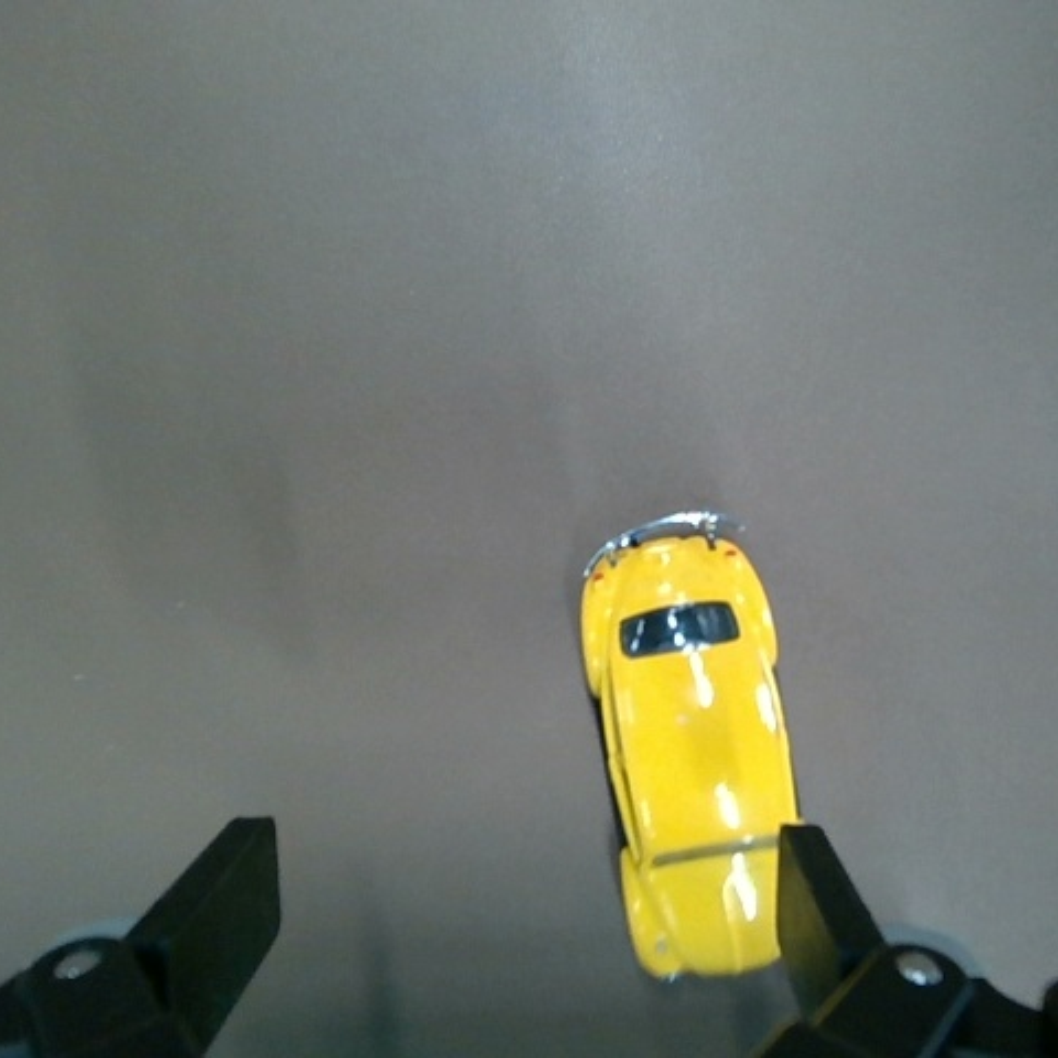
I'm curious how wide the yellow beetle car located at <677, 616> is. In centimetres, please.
The yellow beetle car located at <677, 616>: about 4.1 cm.
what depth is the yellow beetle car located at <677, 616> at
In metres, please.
I'd say 0.193 m.
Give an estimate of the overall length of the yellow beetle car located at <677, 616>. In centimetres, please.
I'd guess 10.8 cm.
